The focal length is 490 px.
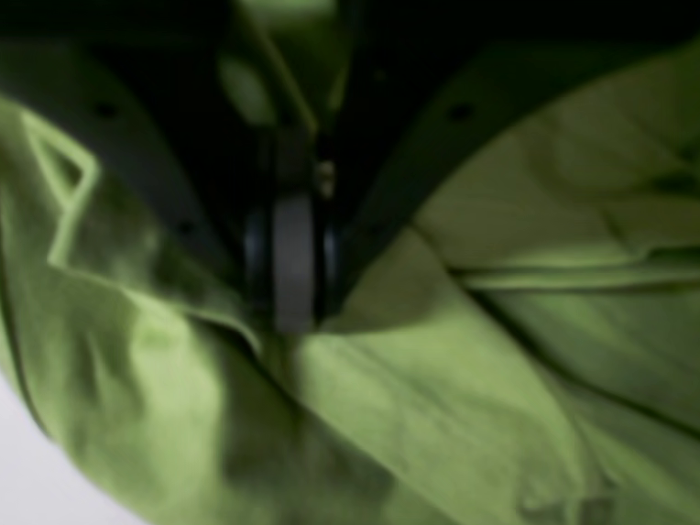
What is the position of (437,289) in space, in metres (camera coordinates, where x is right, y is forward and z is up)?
(0.021, 0.120, -0.006)

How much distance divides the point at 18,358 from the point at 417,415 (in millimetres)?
91

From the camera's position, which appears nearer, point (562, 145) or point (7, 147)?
point (7, 147)

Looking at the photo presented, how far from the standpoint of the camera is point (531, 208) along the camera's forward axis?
0.130 metres

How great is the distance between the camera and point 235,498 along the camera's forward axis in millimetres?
107

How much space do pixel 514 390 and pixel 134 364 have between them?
0.292ft

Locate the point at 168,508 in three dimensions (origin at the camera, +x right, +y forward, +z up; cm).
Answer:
(-4.0, 10.5, -5.4)

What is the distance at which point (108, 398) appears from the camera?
10.6 centimetres

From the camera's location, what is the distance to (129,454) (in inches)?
4.13

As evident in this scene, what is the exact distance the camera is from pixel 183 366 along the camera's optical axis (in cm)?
10.7

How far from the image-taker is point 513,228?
0.421 feet

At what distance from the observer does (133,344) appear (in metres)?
0.109

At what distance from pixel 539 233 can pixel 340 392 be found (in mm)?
63

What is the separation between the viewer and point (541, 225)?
130 mm

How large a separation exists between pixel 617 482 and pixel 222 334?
0.100 m

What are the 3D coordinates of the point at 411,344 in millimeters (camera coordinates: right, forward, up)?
(15, 121, -20)

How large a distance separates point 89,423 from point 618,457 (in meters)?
0.123

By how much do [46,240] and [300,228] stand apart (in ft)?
0.197

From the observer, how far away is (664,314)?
134mm
